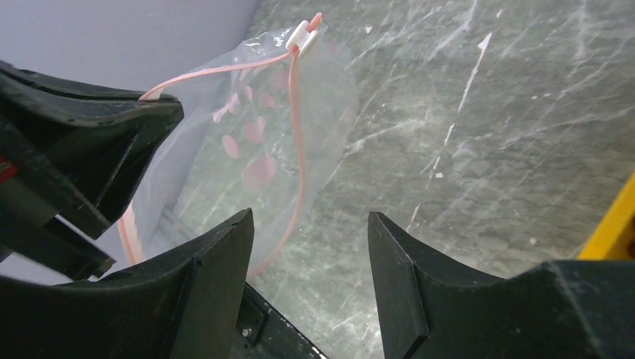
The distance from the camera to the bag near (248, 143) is 60 centimetres.
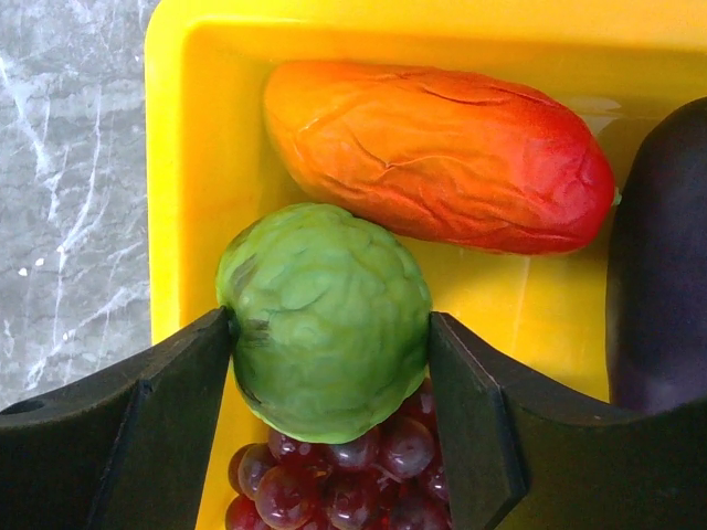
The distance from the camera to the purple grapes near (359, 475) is 16 centimetres.
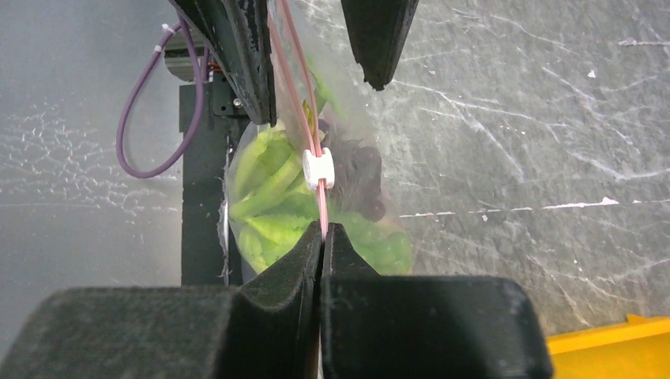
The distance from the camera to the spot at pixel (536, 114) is 46 centimetres.
